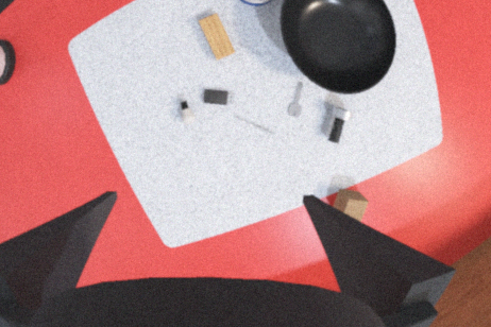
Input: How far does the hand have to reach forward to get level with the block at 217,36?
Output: About 23.6 cm, forward only.
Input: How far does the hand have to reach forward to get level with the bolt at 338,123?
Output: About 22.3 cm, forward only.
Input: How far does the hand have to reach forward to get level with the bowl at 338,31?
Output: About 23.8 cm, forward only.
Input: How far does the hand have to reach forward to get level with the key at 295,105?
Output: About 24.4 cm, forward only.
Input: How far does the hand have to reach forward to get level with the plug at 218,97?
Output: About 24.6 cm, forward only.
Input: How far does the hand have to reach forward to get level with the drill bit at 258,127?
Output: About 24.5 cm, forward only.
